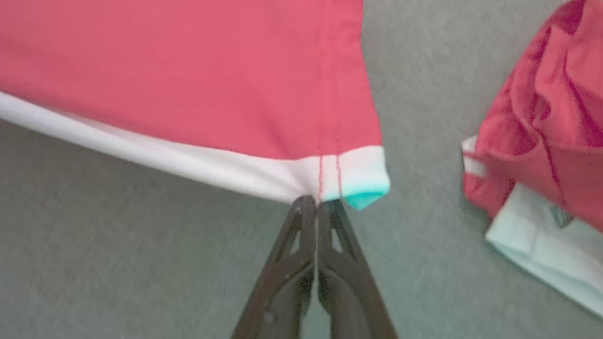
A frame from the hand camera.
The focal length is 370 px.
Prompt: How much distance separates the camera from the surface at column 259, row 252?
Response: The camera sees the surface at column 259, row 252 at a depth of 17 cm.

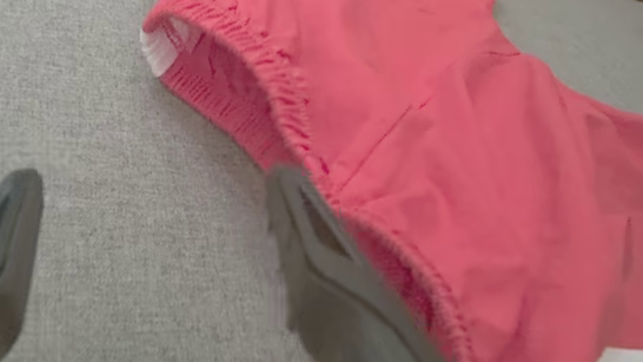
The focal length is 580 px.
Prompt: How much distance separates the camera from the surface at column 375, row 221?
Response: The camera sees the surface at column 375, row 221 at a depth of 18 cm.

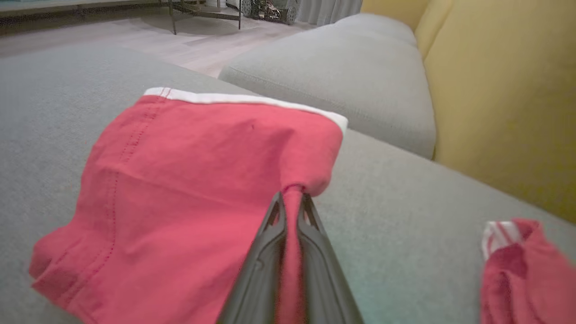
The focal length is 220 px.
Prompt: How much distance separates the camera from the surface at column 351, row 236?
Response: The camera sees the surface at column 351, row 236 at a depth of 18 cm.

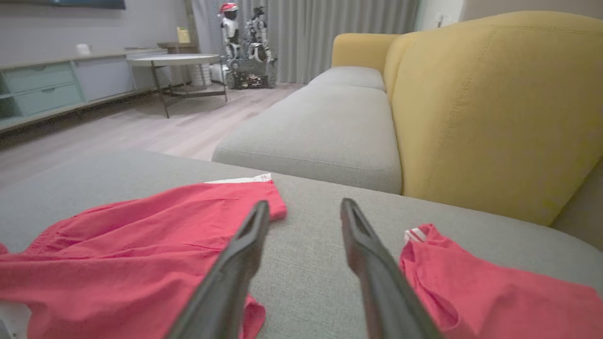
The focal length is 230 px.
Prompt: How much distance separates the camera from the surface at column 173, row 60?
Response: The camera sees the surface at column 173, row 60 at a depth of 188 cm.

